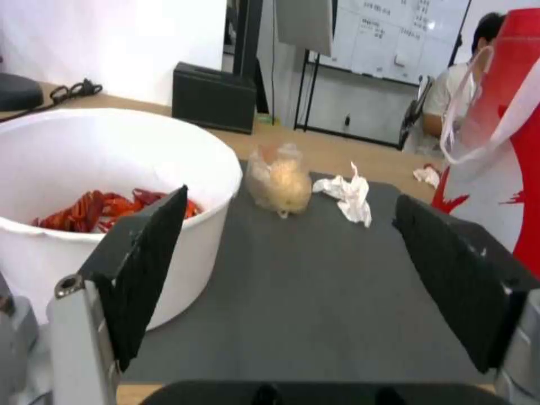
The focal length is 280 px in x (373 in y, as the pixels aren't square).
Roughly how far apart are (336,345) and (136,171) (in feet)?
0.905

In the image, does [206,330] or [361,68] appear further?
[361,68]

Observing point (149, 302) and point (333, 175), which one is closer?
point (149, 302)

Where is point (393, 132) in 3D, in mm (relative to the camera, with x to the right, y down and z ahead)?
(1598, -697, 3522)

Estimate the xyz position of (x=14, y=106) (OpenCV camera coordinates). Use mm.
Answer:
(-486, -140, 512)

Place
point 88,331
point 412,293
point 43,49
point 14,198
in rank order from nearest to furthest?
point 88,331 < point 14,198 < point 412,293 < point 43,49

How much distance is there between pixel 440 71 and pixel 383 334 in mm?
3634

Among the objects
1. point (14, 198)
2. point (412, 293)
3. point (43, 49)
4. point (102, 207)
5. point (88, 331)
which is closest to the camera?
point (88, 331)

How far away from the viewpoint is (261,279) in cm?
31.5

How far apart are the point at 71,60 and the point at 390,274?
847 mm

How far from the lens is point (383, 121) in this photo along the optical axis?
3444mm

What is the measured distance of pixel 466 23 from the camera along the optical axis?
2.965 m

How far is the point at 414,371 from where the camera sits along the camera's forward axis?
260 millimetres

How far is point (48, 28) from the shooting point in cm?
68.2

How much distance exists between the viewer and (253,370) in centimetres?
23.1

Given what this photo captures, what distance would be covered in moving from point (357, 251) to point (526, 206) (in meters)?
0.212

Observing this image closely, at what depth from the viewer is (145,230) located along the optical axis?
0.091m

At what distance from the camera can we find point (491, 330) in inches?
3.08

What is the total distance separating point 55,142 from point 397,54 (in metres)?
3.361

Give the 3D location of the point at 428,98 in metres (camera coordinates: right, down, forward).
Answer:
(1.196, -0.601, 2.046)

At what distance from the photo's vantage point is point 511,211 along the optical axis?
0.370m

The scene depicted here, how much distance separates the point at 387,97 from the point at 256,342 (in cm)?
356.6

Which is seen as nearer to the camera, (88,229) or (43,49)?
(88,229)
